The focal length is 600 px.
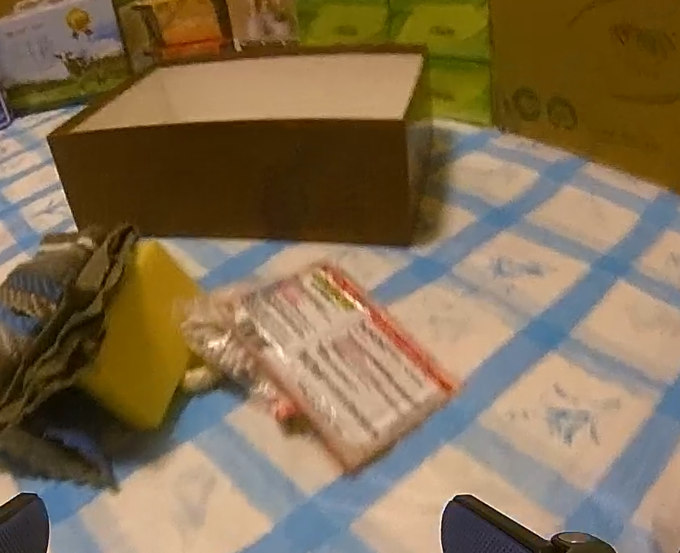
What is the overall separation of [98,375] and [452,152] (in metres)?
0.474

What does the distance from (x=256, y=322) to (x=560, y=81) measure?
1.509ft

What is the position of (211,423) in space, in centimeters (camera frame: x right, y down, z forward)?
(-8.1, 9.3, 37.6)

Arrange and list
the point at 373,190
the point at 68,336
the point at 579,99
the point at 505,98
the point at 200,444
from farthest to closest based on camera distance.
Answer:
the point at 505,98, the point at 579,99, the point at 373,190, the point at 200,444, the point at 68,336

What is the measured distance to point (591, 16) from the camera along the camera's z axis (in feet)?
1.817

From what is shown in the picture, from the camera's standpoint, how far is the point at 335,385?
370 millimetres

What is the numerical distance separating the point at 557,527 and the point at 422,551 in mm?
75

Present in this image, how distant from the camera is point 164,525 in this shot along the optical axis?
313 mm

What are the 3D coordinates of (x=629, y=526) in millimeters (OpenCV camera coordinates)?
(162, 127, 285)

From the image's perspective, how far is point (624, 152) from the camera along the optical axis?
1.991ft

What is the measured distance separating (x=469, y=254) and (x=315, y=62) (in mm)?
320

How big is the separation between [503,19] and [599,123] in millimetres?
158

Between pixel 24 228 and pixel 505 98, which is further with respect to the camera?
pixel 505 98

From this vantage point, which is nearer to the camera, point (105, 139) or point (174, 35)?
point (105, 139)

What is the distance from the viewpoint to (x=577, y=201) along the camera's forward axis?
56.7 cm

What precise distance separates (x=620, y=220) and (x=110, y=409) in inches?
18.41

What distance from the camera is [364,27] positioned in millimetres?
749

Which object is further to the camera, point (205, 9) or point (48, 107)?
point (48, 107)

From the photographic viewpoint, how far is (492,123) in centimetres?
73.7

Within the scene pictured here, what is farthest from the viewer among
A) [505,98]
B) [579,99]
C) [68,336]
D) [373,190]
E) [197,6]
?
[197,6]

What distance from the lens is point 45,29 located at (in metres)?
0.947

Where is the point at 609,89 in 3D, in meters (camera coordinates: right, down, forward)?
(0.289, -0.202, 0.585)

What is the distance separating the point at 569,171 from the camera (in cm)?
61.4
